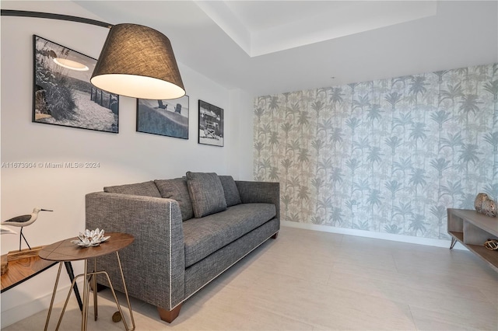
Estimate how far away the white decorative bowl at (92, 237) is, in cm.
122.3
